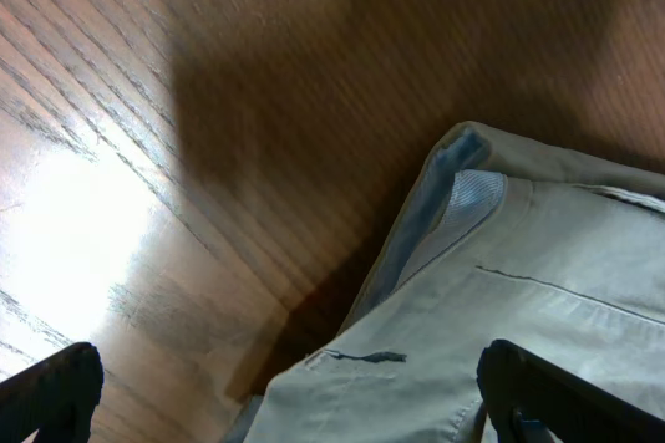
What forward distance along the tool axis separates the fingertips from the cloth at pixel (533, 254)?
I'd say 0.089 m.
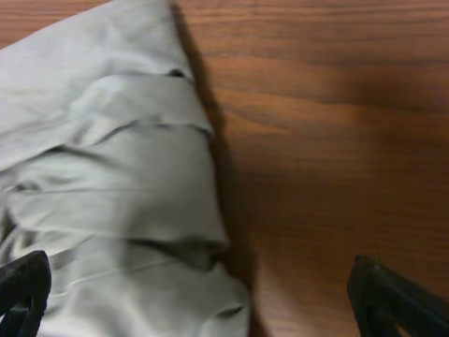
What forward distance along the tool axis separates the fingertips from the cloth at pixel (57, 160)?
I'd say 0.107 m.
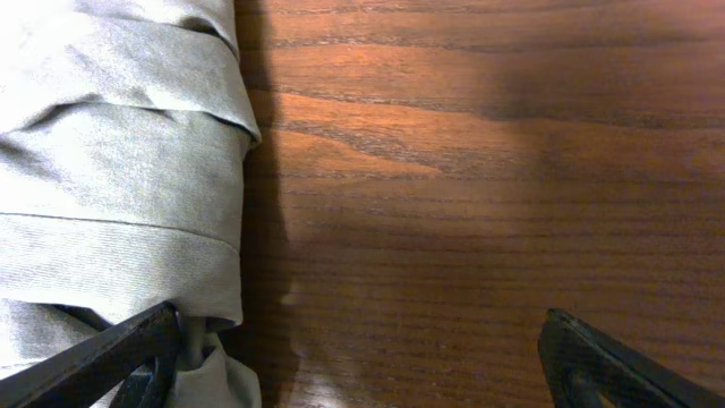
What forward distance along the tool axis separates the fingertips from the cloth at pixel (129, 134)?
I'd say 0.038 m.
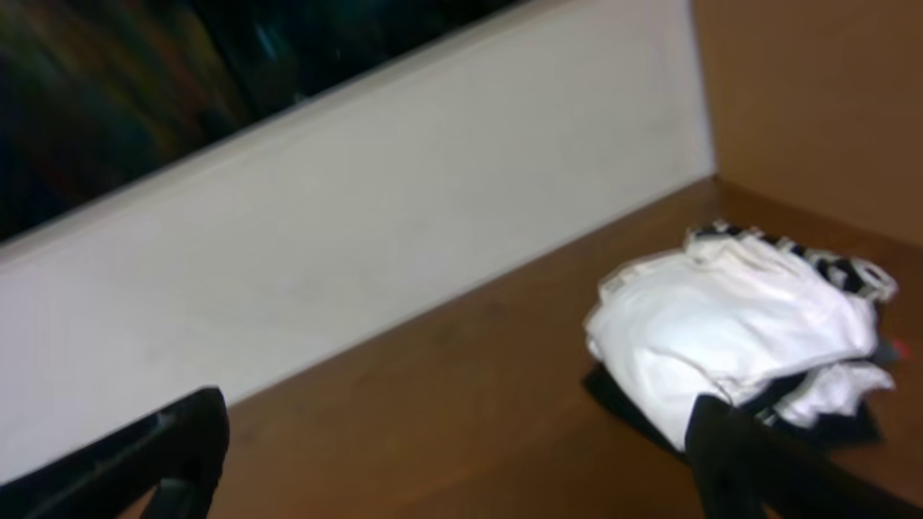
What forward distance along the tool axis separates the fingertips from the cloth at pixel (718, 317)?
I'd say 0.257 m.
